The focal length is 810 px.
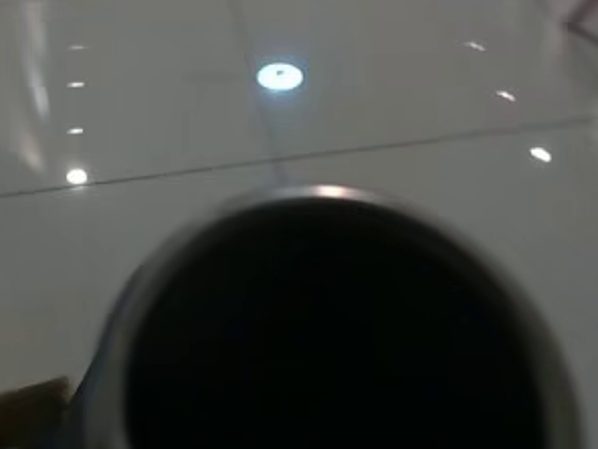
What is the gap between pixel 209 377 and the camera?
0.08 m

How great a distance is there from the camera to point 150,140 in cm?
97.5

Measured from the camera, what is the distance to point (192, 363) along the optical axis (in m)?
0.08

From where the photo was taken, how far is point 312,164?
0.98 m

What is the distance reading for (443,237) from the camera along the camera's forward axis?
0.07m

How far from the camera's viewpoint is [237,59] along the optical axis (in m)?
1.07

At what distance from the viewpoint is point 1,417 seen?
0.56 m
